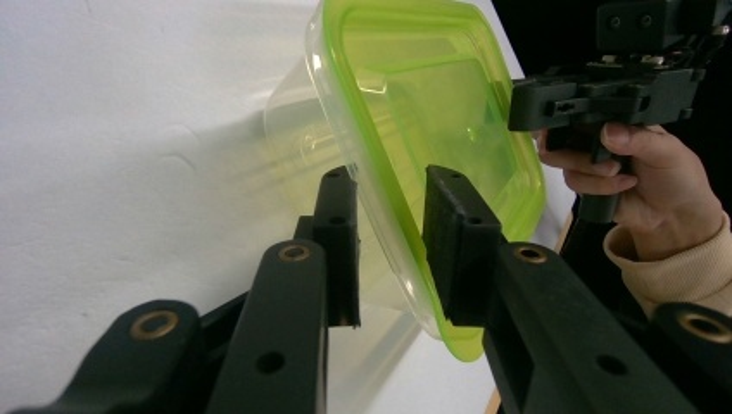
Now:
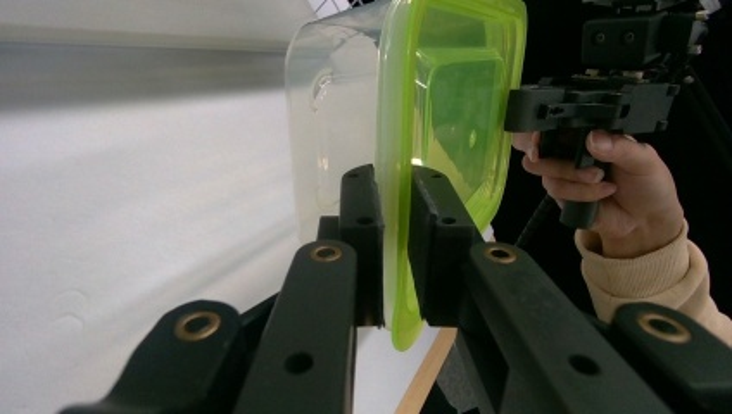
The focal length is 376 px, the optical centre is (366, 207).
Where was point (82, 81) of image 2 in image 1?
out of view
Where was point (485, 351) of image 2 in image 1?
on the gripper
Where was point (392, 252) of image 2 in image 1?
moved
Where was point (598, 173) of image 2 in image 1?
moved
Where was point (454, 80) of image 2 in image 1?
moved
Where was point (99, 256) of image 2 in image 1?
[210, 90]
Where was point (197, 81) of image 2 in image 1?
out of view
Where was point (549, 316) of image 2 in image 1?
on the gripper
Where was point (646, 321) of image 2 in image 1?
on the gripper
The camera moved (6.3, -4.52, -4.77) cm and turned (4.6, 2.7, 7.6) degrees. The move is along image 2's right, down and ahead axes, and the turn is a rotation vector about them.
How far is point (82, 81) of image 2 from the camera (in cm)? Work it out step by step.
In image 1: out of view, so can't triangulate
Depth ≈ 20.8 cm
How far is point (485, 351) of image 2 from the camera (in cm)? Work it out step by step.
In image 1: it moves with the camera, so can't triangulate
Depth ≈ 7.3 cm
